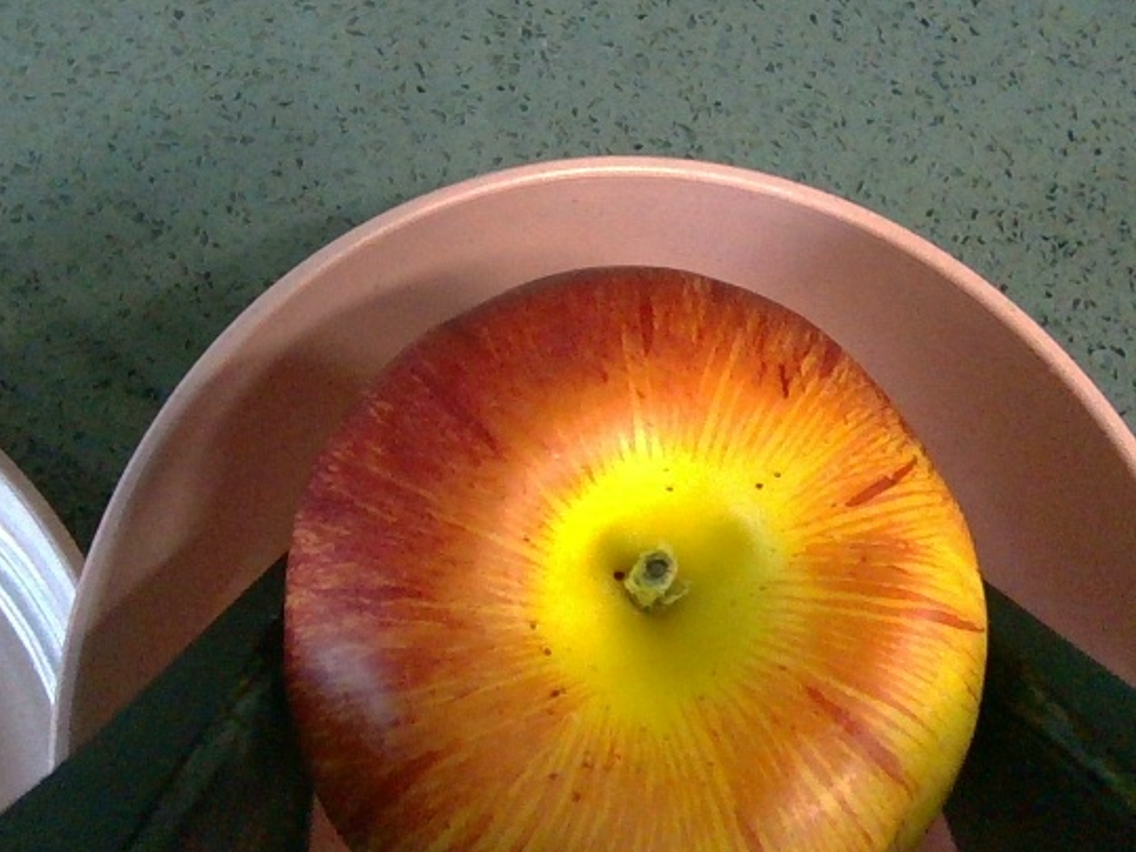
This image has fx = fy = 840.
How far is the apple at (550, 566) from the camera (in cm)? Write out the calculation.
True size ≈ 6.1 cm
Edge pixels: (289, 566), (977, 566)
Size in the image = 977 - 289 = 688 px
Depth = focal length · true size / size in the image = 840 · 6.1 / 688 = 7.4 cm
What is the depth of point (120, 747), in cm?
6.4
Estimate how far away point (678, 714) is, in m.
0.07
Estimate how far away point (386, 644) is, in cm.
6.8
